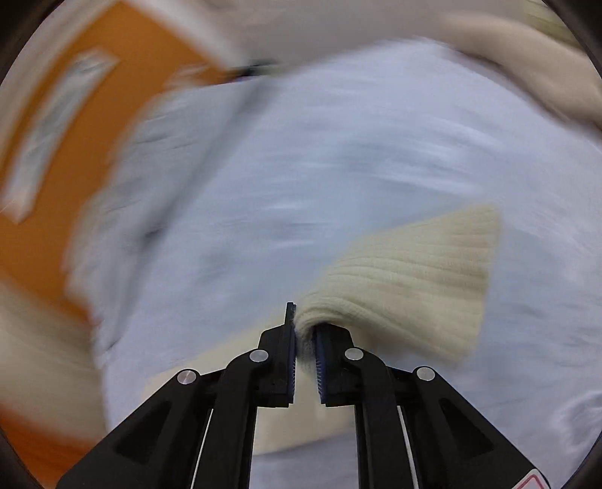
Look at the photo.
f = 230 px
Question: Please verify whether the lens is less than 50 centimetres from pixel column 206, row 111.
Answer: No

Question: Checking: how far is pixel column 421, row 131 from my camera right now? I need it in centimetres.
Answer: ~22 centimetres

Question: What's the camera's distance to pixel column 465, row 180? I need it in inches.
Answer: ~7 inches

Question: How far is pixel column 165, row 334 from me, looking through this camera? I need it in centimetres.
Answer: ~41 centimetres

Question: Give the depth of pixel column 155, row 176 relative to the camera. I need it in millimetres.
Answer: ~778 millimetres

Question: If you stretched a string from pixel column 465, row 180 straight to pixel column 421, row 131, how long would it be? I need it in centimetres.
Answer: ~9 centimetres

